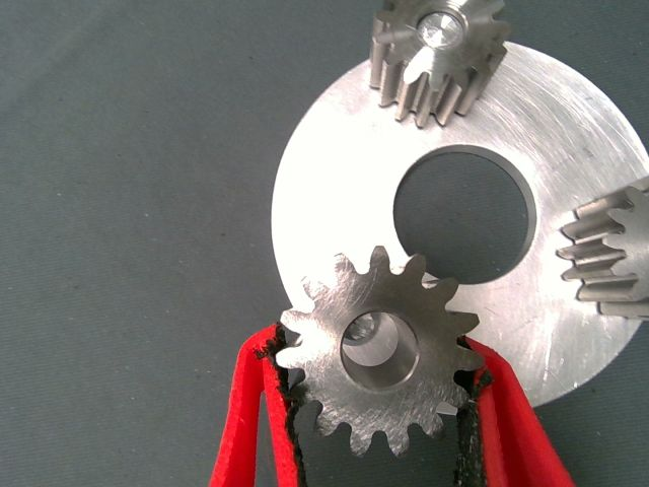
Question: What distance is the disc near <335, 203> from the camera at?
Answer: Approx. 13.9 cm

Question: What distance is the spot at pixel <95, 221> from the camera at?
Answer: Approx. 14.6 cm

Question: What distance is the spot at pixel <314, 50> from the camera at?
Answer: Approx. 15.2 cm

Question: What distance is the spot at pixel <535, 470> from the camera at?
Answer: Approx. 6.3 cm

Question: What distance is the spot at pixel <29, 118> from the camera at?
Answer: Approx. 15.2 cm

